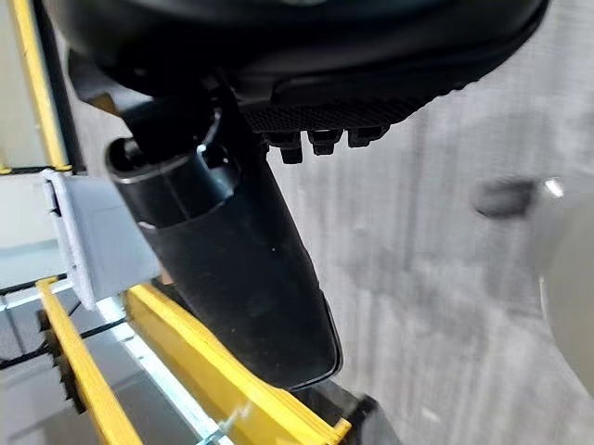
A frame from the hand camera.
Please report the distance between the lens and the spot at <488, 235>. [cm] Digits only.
53.6
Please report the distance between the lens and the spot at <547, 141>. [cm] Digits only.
45.3
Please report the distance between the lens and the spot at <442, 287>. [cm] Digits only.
61.9
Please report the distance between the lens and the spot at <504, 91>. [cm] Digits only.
47.6
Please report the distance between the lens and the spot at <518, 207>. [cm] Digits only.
49.6
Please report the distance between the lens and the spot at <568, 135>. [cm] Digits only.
43.5
